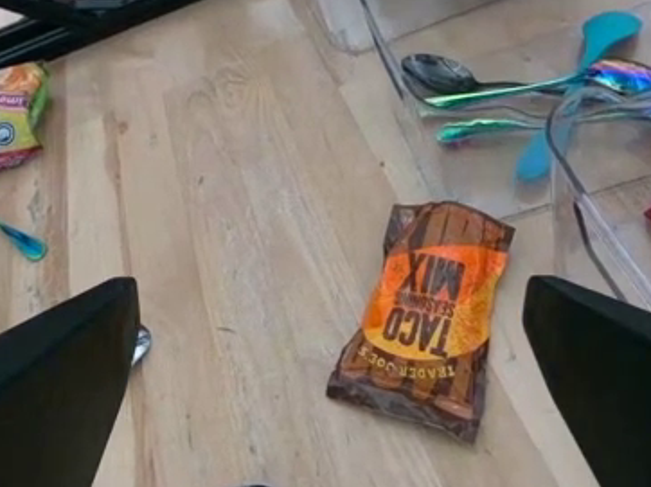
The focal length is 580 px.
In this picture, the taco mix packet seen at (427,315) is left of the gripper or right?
Pretty sure it's right.
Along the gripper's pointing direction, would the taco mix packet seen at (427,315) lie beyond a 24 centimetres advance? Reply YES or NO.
NO
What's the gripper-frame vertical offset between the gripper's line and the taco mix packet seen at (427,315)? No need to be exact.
Target offset 11 centimetres down.
